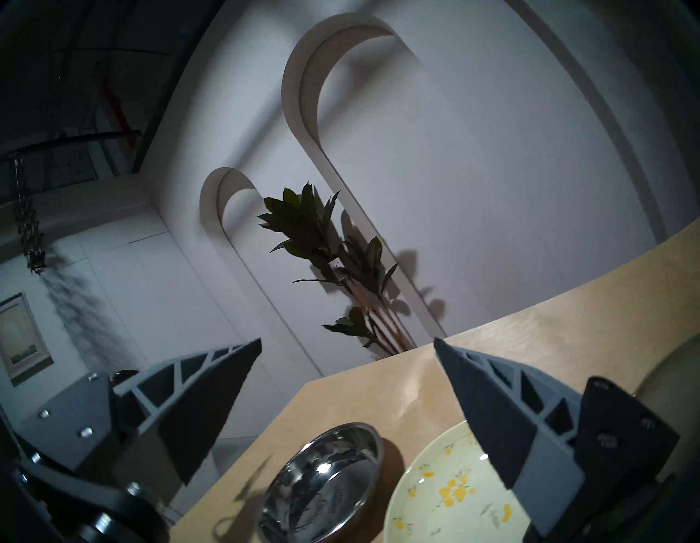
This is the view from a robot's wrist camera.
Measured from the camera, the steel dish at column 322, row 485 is 34.5 cm away.
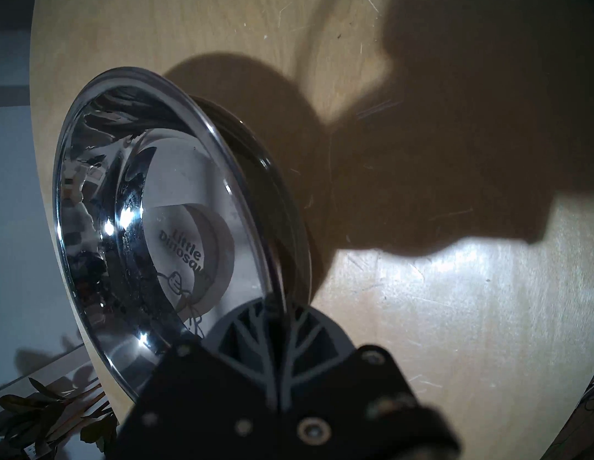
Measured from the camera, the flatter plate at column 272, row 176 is 12.1 cm away.
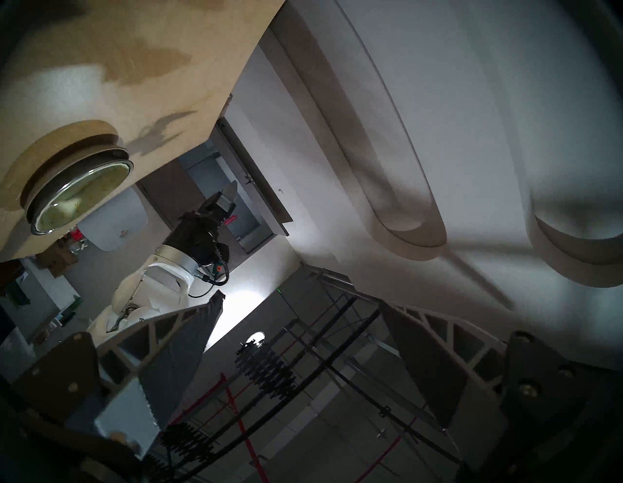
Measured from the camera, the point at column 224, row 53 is 30.4 cm away.
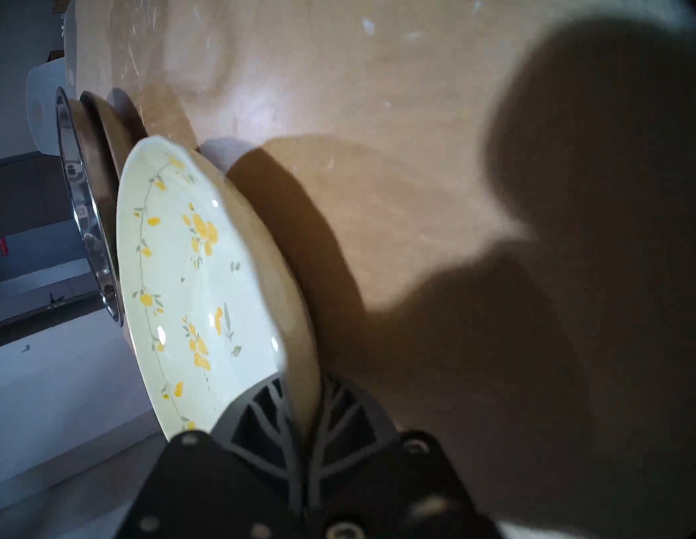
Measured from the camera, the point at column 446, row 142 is 7.3 cm away.
